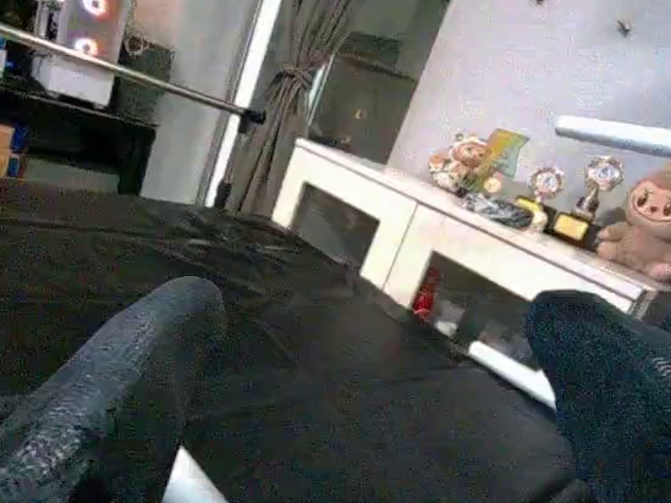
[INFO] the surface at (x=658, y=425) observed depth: 2.5 in
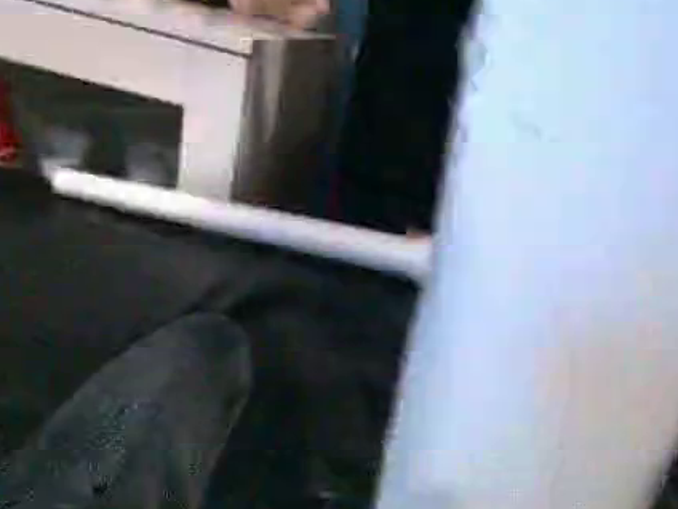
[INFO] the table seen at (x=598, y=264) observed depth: 2.4 in
